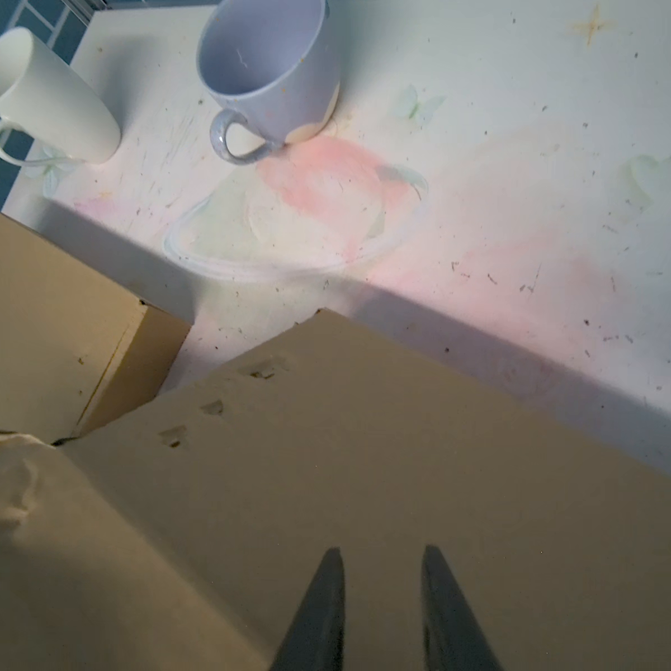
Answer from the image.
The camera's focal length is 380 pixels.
### Is nudging the lavender mug to the right in the camera frame the way to close the gap between it and the gripper?
yes

### If the gripper visits the lavender mug and then comes home, is the outward part of the trip rightward as seen from the wrist camera?
no

